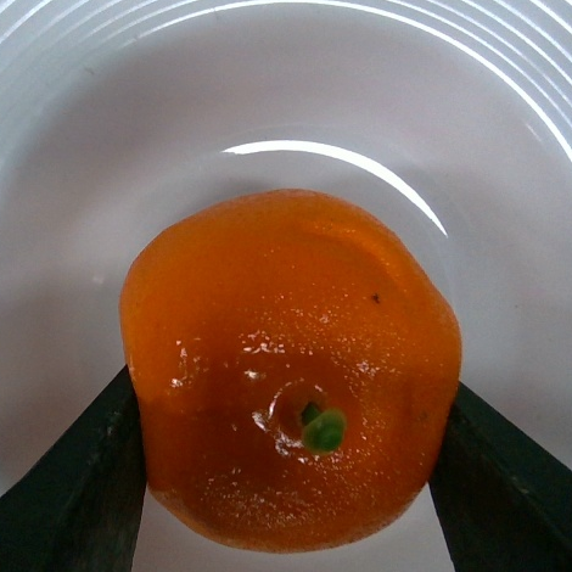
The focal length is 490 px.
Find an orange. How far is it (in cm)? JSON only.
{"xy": [276, 309], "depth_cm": 7.8}
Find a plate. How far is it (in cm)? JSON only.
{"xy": [57, 122], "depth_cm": 11.4}
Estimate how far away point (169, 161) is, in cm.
13.2
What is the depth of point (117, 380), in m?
0.086
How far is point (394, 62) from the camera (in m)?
0.124
